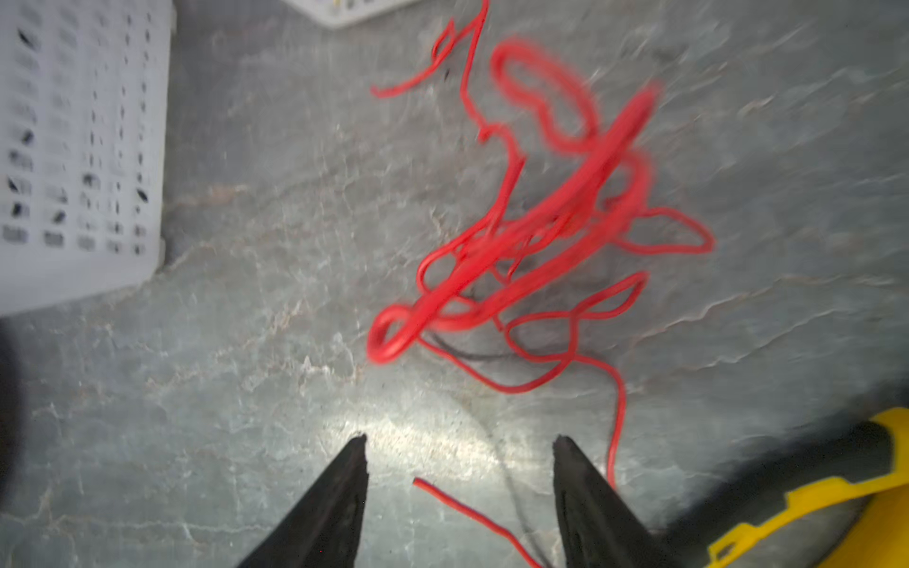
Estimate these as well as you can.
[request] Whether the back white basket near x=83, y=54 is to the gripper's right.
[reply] No.
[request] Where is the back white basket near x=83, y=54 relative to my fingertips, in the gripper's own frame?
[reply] Left by 7.7 inches, up by 4.3 inches, forward by 5.4 inches.
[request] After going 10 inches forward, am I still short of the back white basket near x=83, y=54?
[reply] No.
